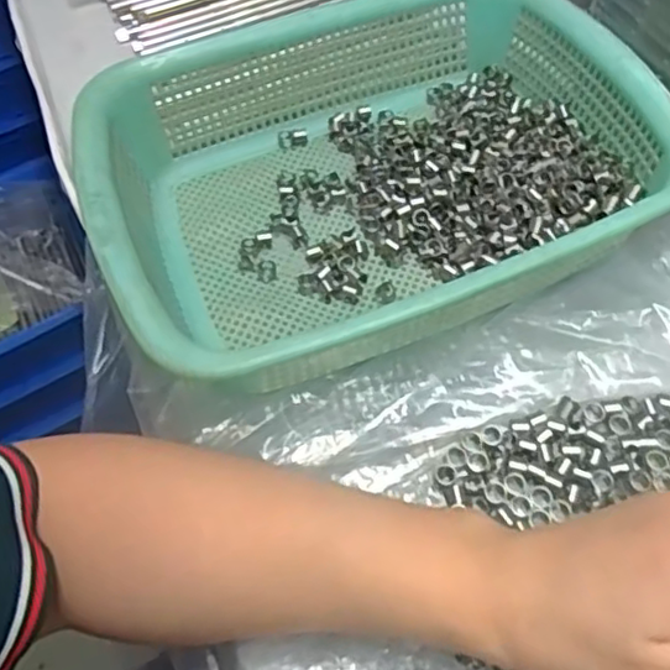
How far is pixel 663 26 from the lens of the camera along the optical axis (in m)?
0.357

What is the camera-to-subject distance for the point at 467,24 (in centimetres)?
45.5

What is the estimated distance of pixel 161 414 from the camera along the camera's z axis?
0.378 metres

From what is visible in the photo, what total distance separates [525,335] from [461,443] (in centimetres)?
7.2

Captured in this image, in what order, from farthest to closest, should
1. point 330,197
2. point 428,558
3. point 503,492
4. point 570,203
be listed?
point 330,197 → point 570,203 → point 503,492 → point 428,558

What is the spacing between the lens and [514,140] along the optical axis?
0.424m

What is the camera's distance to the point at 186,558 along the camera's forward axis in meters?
0.296

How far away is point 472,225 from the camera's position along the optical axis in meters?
0.396

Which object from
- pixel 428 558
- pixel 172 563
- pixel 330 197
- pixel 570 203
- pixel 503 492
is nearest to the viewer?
pixel 428 558

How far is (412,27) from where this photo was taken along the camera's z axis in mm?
446

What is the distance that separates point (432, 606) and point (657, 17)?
0.309m

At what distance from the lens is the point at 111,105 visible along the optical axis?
40.5cm

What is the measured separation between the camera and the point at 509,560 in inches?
10.27

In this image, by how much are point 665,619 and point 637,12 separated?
30.8cm

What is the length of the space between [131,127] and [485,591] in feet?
1.037

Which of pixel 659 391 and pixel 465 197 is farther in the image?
pixel 465 197

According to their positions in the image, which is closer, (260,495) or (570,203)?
(260,495)

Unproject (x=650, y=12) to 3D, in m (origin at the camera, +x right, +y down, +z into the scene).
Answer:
(0.170, -0.173, 0.362)

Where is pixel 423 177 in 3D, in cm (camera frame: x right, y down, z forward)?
(5.2, -9.3, 41.7)

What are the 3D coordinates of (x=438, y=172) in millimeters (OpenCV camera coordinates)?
(61, -96, 416)

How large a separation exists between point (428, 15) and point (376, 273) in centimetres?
17.7

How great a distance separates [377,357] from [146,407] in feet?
0.387
